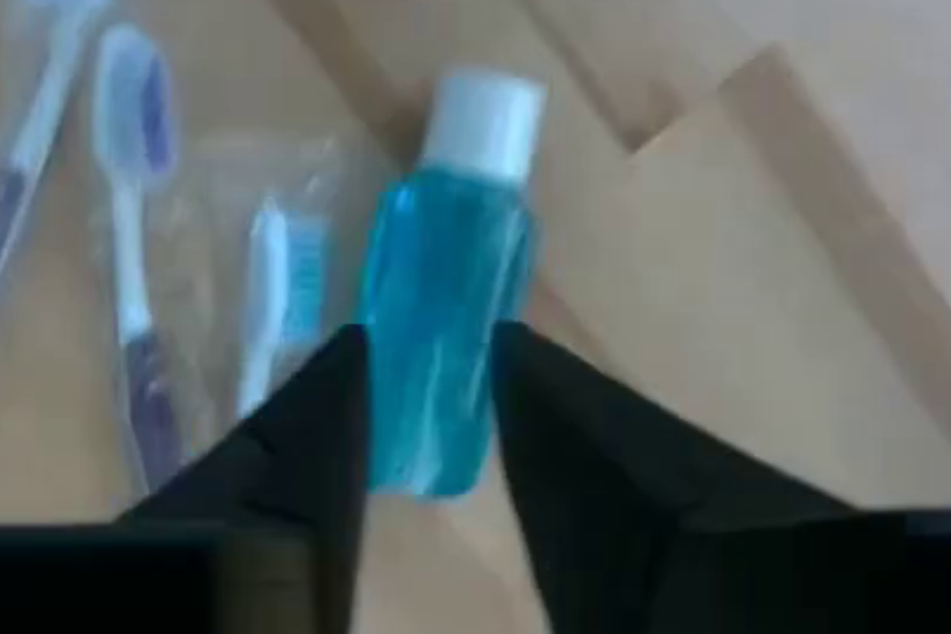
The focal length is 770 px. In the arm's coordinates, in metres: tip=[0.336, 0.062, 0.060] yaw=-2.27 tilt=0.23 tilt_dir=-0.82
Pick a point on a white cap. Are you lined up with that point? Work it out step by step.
White cap: pixel (488, 105)
Spot straight below the gripper: (422, 302)
Error right in the image ≈ 0.015 m
Error up in the image ≈ 0.037 m
Image right, in the arm's axes = (cos(yaw), sin(yaw)) = (cos(-2.27), sin(-2.27)) = (-0.644, -0.765)
Image up, in the arm's axes = (-sin(yaw), cos(yaw)) = (0.765, -0.644)
Move = error right * image right + error up * image up = 0.015 * (-0.644, -0.765) + 0.037 * (0.765, -0.644) = (0.019, -0.035) m
Goal = tip + move = (0.336, 0.062) + (0.019, -0.035) = (0.355, 0.027) m
Distance to move = sqrt(0.019^2 + (-0.035)^2) = 0.040 m
Lined up (within 0.02 m)? 0.040 >= 0.02, so no
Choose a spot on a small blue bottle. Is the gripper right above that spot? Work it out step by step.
Small blue bottle: pixel (453, 237)
Spot straight below the gripper: (422, 302)
Error right in the image ≈ 0.007 m
Error up in the image ≈ 0.012 m
Image right, in the arm's axes = (cos(yaw), sin(yaw)) = (cos(-2.27), sin(-2.27)) = (-0.644, -0.765)
Image up, in the arm's axes = (-sin(yaw), cos(yaw)) = (0.765, -0.644)
Move = error right * image right + error up * image up = 0.007 * (-0.644, -0.765) + 0.012 * (0.765, -0.644) = (0.005, -0.013) m
Goal = tip + move = (0.336, 0.062) + (0.005, -0.013) = (0.341, 0.049) m
Distance to move = sqrt(0.005^2 + (-0.013)^2) = 0.014 m
Lined up (within 0.02 m)? 0.014 < 0.02, so yes
